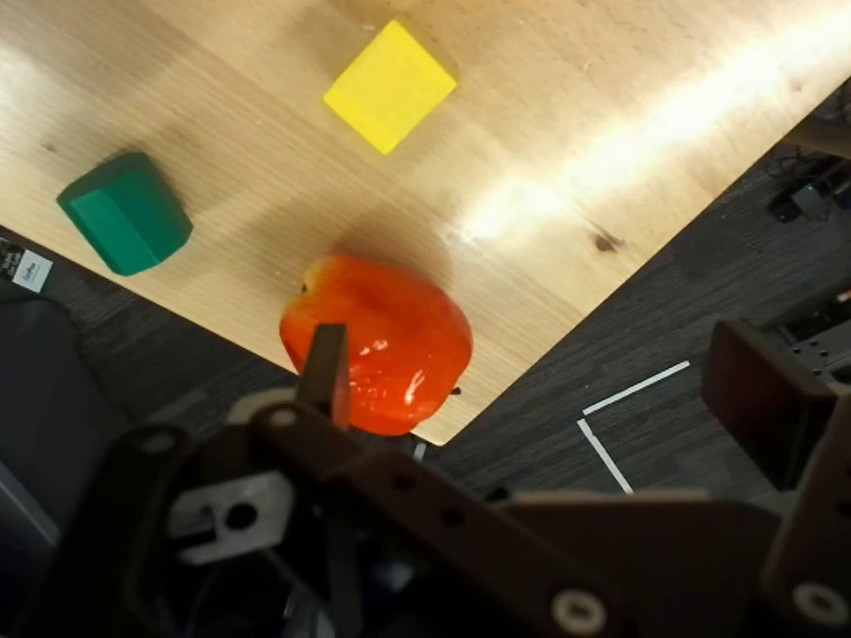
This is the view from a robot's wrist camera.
Q: With the gripper opened to 2.6 centimeters, will the yellow block located at (393, 85) fit between the fingers? Answer yes or no.
A: No.
Q: dist the yellow block located at (393, 85) to the grey-faced green block located at (121, 205)? Tell me briefly.
A: 12 centimeters or so.
